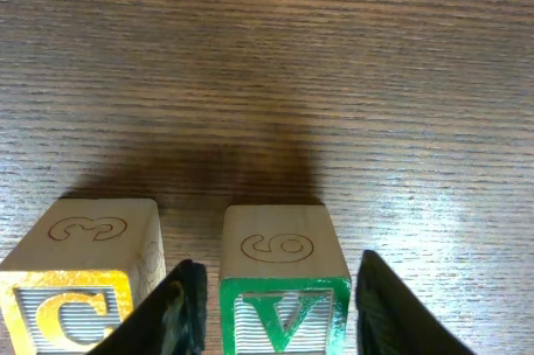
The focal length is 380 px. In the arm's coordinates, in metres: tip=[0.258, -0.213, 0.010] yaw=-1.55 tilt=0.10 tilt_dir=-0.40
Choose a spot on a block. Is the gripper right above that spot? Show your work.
Block: at (284, 289)
Going straight down, the gripper lands at: (264, 279)
Gap right in the image ≈ 0.004 m
Gap up in the image ≈ 0.006 m (as if seen from straight overhead; perspective puts the point's pixel below the landing spot)
Image right, in the arm's axes = (cos(yaw), sin(yaw)) = (cos(-1.55), sin(-1.55)) = (0.021, -1.000)
Image up, in the arm's axes = (-sin(yaw), cos(yaw)) = (1.000, 0.021)
Move = gap right × image right + gap up × image up = 0.004 × (0.021, -1.000) + 0.006 × (1.000, 0.021) = (0.006, -0.004) m
Goal = tip + move = (0.258, -0.213) + (0.006, -0.004) = (0.264, -0.217) m
Distance to move = √(0.006² + (-0.004)²) = 0.007 m
Lined up (within 0.02 m)? 0.007 < 0.02, so yes
